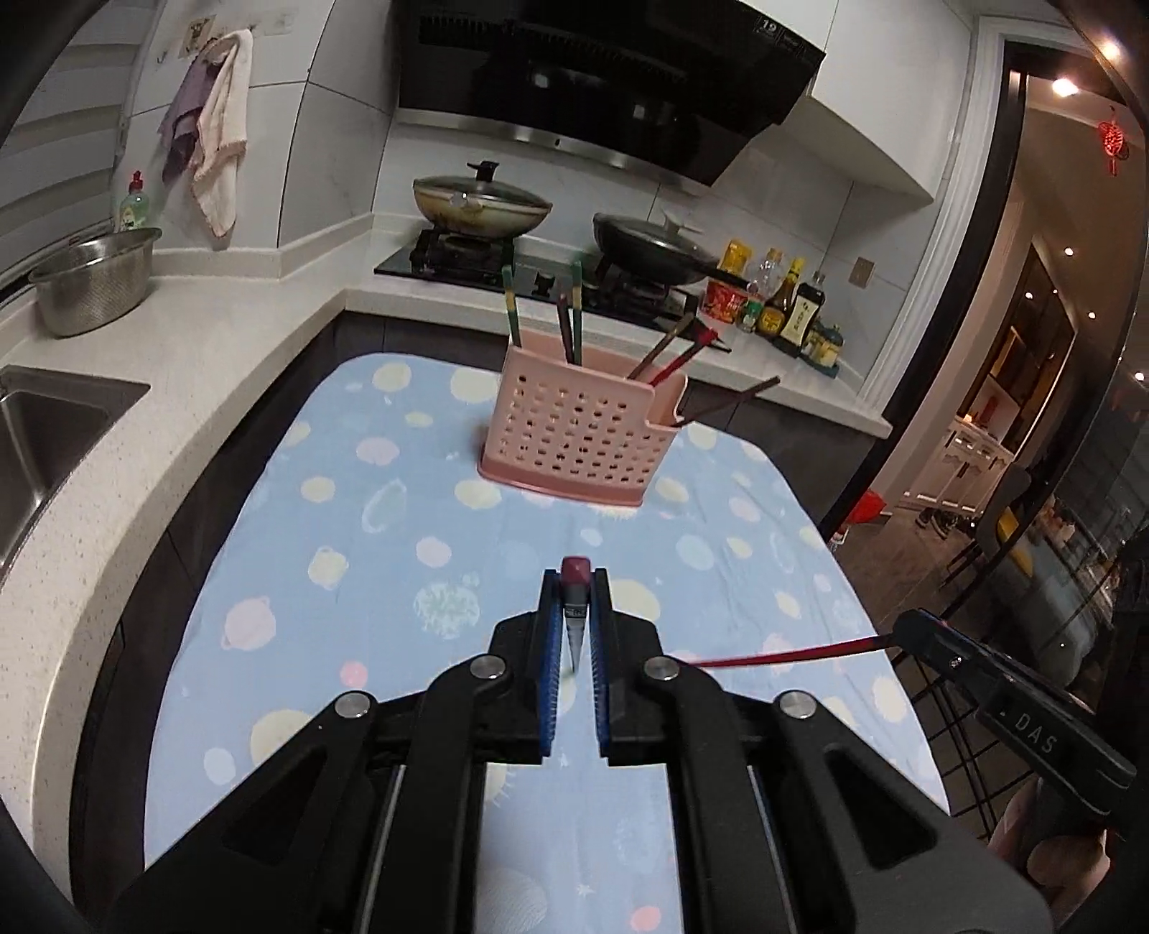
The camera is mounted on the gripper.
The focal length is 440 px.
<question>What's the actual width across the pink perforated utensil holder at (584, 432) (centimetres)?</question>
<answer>17.8 cm</answer>
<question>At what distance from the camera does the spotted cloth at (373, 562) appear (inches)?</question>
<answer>12.5 in</answer>
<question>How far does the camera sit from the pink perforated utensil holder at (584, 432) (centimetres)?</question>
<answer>41.9 cm</answer>
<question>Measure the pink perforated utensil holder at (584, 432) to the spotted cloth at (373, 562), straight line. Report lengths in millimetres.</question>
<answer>224 mm</answer>
